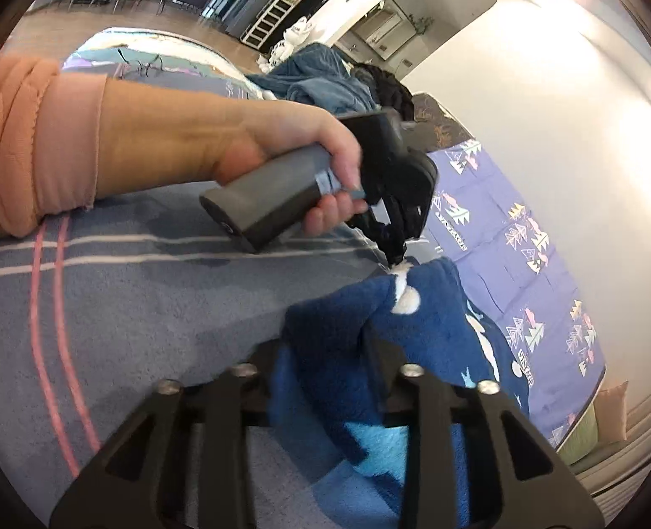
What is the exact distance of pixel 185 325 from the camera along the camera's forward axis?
10.6 cm

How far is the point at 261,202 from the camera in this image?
0.122m

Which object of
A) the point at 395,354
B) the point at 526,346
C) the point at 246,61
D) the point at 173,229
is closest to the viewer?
the point at 395,354

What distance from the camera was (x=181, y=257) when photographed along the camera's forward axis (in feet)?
0.413

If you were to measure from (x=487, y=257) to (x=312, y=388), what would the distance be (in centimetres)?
93.0

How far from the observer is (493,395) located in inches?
2.45

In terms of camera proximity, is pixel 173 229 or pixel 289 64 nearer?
pixel 173 229

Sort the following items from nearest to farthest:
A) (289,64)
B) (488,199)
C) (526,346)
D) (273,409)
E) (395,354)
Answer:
1. (273,409)
2. (395,354)
3. (526,346)
4. (289,64)
5. (488,199)

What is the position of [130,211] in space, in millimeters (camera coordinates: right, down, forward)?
(-114, -30, 117)

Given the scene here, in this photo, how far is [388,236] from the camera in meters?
0.252

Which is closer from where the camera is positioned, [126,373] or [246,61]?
[126,373]

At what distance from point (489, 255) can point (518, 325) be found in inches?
11.35

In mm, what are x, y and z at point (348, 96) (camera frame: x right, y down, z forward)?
(73, -533, 692)

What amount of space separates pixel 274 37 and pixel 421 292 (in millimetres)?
3957

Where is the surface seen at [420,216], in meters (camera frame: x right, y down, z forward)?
(0.080, -0.040, 0.203)

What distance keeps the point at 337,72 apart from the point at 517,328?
118.4 centimetres

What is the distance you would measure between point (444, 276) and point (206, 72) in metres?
0.663

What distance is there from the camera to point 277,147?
0.436ft

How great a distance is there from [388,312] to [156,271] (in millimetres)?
124

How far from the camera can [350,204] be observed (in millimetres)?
175

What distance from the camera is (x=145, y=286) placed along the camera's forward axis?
0.102m

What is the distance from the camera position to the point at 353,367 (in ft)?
0.364

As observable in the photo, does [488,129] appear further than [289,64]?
Yes
